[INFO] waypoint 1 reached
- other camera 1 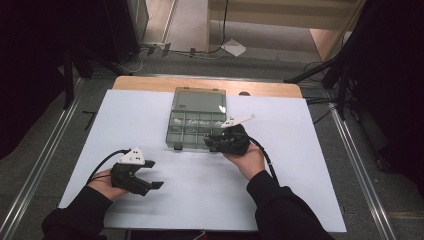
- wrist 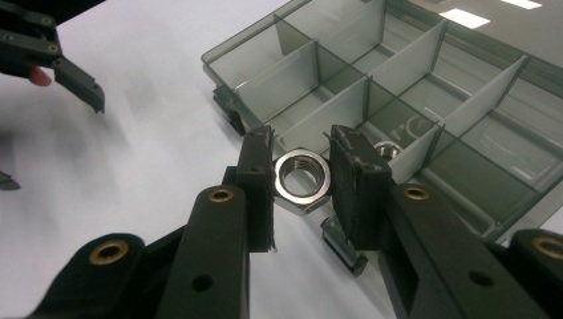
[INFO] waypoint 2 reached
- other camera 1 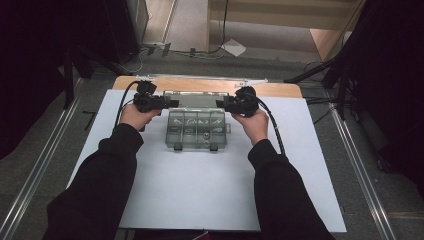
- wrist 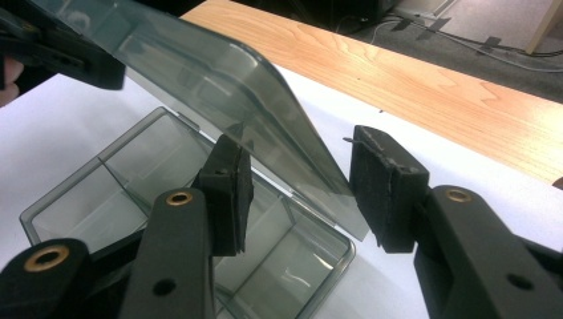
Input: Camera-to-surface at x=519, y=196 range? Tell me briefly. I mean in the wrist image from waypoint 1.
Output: Estimated at 12.3 cm.
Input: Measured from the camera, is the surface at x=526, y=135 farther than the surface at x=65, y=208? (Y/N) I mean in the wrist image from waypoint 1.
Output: N
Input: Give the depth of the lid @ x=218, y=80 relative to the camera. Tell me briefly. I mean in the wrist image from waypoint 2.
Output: Approximately 6.7 cm.
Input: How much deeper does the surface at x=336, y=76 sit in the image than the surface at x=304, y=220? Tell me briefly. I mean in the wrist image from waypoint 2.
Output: My estimate is 11.6 cm.
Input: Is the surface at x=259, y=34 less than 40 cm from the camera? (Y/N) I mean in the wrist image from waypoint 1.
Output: Y
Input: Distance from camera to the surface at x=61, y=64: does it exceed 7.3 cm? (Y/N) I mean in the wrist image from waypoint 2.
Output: Y
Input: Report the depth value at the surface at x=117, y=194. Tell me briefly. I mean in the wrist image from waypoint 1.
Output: The depth is 20.9 cm.
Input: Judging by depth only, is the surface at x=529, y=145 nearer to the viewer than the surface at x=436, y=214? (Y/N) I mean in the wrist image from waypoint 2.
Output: N
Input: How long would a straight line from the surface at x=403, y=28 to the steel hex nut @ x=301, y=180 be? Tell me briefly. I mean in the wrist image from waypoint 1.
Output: Somewhere around 13.5 cm.
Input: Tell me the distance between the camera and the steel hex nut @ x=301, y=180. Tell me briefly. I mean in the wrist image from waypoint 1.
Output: 18.1 cm or so.
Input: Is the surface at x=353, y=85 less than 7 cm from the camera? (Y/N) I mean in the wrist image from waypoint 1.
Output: N
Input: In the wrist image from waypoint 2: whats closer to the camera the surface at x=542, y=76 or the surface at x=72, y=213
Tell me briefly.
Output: The surface at x=72, y=213, by the look of it.
